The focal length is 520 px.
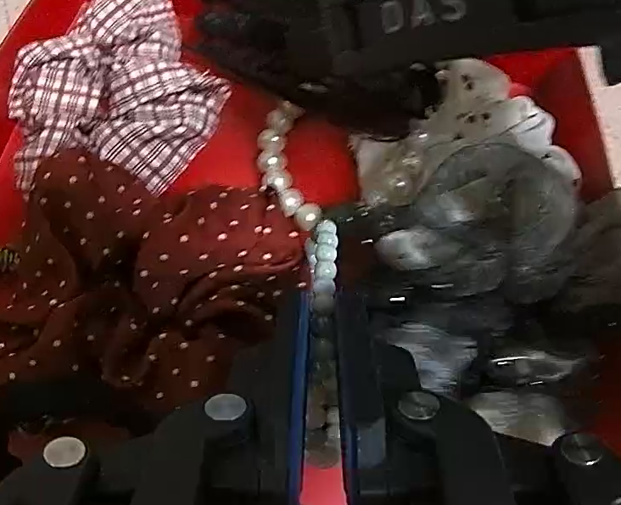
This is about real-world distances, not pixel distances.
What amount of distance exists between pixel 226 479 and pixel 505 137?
0.123 metres

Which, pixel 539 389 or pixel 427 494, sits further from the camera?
pixel 539 389

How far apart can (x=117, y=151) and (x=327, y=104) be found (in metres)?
0.077

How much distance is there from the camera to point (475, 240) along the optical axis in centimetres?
13.3

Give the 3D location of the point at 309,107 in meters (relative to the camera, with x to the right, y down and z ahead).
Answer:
(-0.001, -0.054, 0.189)

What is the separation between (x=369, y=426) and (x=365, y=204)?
10.5cm

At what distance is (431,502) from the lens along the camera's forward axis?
7.0cm

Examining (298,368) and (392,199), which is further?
(392,199)

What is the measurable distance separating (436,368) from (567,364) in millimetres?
44

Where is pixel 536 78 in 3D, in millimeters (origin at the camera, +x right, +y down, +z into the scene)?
(109, -80, 223)

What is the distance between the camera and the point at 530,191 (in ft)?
0.430

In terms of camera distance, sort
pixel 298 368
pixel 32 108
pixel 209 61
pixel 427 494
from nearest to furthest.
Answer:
pixel 427 494 → pixel 298 368 → pixel 32 108 → pixel 209 61

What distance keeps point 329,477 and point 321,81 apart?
13.4 centimetres

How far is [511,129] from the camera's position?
0.494 feet

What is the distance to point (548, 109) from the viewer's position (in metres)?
0.216

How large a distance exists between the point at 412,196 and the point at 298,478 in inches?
4.03

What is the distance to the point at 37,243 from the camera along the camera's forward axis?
12.9 centimetres

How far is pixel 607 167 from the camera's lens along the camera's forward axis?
175 mm

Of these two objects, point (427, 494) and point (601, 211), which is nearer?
point (427, 494)

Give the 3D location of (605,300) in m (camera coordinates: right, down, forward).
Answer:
(0.080, 0.016, 0.126)

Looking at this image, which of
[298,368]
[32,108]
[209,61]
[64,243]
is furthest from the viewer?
[209,61]

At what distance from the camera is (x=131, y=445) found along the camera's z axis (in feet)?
0.257

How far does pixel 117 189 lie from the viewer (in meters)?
0.144
